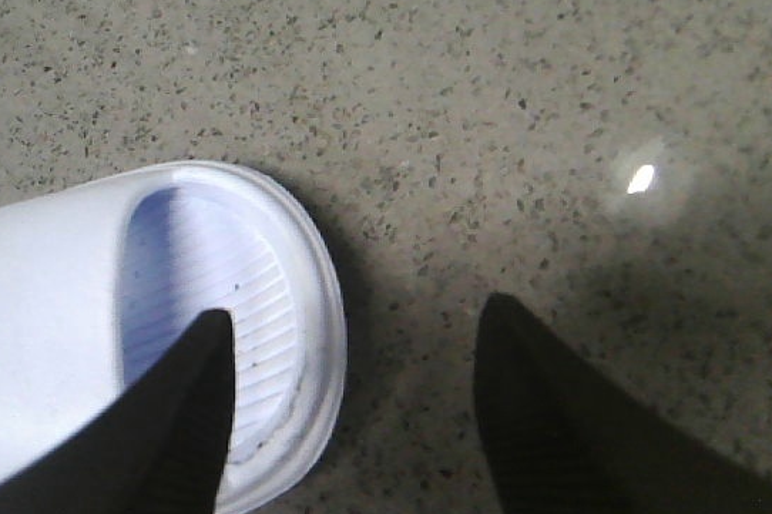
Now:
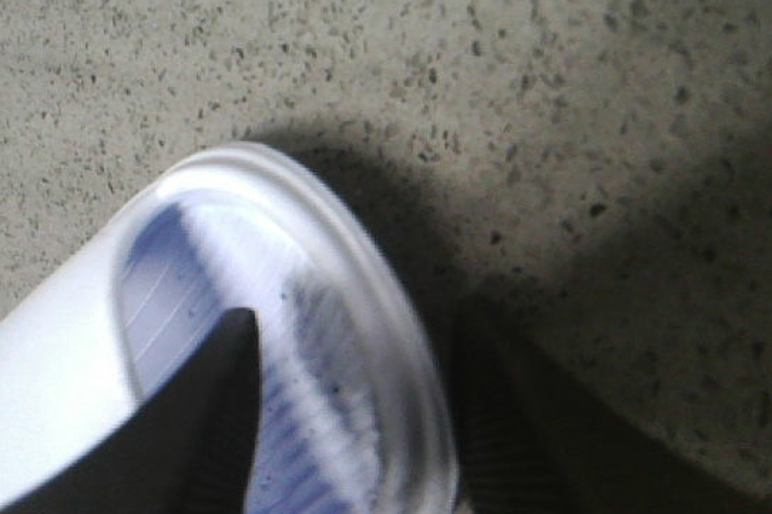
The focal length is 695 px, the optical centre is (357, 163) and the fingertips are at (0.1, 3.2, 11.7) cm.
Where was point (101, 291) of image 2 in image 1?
[107, 221]
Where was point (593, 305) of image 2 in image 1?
[440, 371]
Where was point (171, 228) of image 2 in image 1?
[158, 204]
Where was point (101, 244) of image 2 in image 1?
[112, 189]
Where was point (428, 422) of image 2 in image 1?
[327, 397]
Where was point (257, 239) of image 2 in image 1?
[235, 237]
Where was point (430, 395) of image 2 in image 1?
[337, 380]
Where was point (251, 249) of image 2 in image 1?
[225, 243]
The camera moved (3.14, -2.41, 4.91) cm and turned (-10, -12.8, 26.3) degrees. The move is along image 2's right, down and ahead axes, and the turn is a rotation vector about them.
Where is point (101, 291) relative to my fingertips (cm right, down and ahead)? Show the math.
Match in image 1: (107, 221)
Lens distortion: small
Without the rotation = (107, 221) rotated by (10, 12.8, -26.3) degrees = (290, 168)
Parallax in x = 290 - 101 = 189 px
Pixels from centre = 290 - 357 = -67 px
Depth = (focal length * move right - pixels from centre * move ahead) / parallax = (695 * 3.14 - (-67) * 4.91) / 189 = (2182.3 - (-328.97)) / 189 = 2511.27 / 189 = 13.3 cm
Right of the camera = (x - centre x) * depth / focal length = (101 - 357) * 13.3 / 695 = -4.9 cm
Down from the camera = (y - centre y) * depth / focal length = (291 - 163) * 13.3 / 695 = 2.4 cm
From the fingertips = (right, down, depth) - fingertips = (-4.9, 2.4, 13.3) - (0.1, 3.2, 11.7) = (-5.0, -0.8, 1.6) cm
Between the fingers? no
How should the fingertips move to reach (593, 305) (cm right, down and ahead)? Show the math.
Match in image 1: (440, 371)
Lens distortion: small
Without the rotation = (440, 371) rotated by (10, 12.8, -26.3) degrees = (655, 161)
Parallax in y = 161 - 305 = -144 px
Pixels from centre = 161 - 163 = -2 px
Depth = (focal length * move down - pixels from centre * move ahead) / parallax = (695 * (-2.41) - (-2) * 4.91) / (-144) = (-1674.95 - (-9.82)) / (-144) = -1665.13 / (-144) = 11.6 cm
Right of the camera = (x - centre x) * depth / focal length = (593 - 357) * 11.6 / 695 = 3.9 cm
Down from the camera = (y - centre y) * depth / focal length = (305 - 163) * 11.6 / 695 = 2.4 cm
From the fingertips = (right, down, depth) - fingertips = (3.9, 2.4, 11.6) - (0.1, 3.2, 11.7) = (3.8, -0.8, -0.1) cm
Between the fingers? maybe
